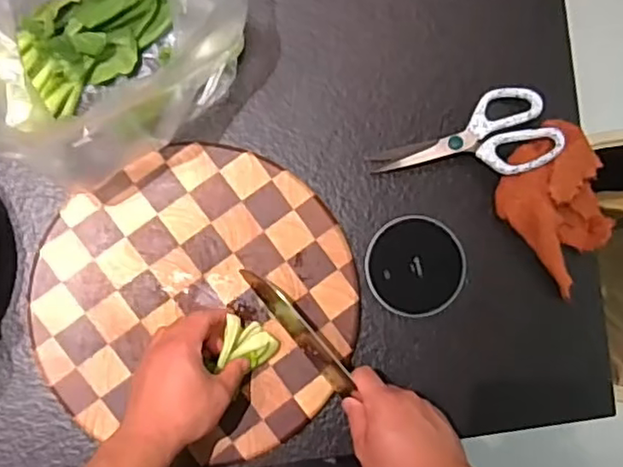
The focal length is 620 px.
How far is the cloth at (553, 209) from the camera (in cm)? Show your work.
Opposite edges: (549, 120), (569, 298)
Physical size ≈ 19.1 cm
Size in the image = √((569 - 549)² + (298 - 120)²) = 179 px
Depth = focal length · physical size / size in the image = 620 · 19.1 / 179 = 66.2 cm
